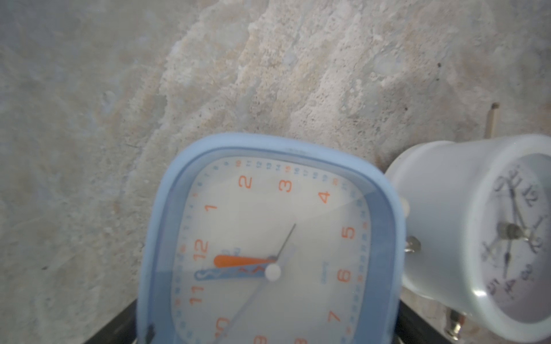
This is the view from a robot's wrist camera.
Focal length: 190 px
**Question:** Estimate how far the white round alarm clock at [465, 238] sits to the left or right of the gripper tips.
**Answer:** Right 7.1 cm.

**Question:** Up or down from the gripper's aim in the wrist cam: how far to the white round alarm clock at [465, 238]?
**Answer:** Up 3.6 cm.

